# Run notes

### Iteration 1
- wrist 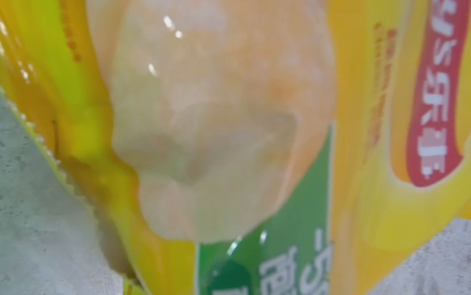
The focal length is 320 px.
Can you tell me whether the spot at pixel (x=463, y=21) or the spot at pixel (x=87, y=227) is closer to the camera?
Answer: Pretty sure it's the spot at pixel (x=463, y=21).
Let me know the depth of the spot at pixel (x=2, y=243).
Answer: Depth: 11.5 cm.
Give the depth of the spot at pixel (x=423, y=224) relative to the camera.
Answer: About 11.4 cm.
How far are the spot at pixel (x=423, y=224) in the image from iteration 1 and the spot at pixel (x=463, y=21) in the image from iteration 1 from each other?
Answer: Around 5.8 cm.

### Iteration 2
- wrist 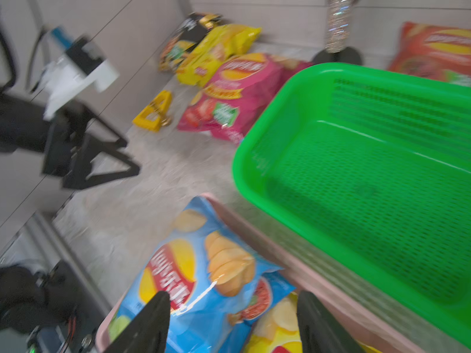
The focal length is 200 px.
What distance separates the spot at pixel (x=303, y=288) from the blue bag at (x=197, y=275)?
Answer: 15.9 cm or so.
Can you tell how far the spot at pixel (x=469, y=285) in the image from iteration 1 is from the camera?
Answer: 23.7 cm from the camera.
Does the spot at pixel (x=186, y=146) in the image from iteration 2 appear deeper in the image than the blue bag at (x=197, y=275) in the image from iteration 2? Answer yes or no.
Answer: Yes.
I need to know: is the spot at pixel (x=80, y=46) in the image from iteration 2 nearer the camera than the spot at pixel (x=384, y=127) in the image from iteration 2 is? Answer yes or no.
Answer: Yes.
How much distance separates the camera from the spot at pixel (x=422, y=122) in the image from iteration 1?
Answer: I'd estimate 10.1 cm.
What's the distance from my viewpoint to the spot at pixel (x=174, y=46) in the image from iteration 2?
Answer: 62.2 cm from the camera.
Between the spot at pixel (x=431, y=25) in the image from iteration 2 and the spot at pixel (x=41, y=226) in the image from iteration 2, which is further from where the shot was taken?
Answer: The spot at pixel (x=41, y=226) in the image from iteration 2, by depth.
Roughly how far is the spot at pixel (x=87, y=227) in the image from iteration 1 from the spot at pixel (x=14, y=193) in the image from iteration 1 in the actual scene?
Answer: Roughly 3.2 cm.
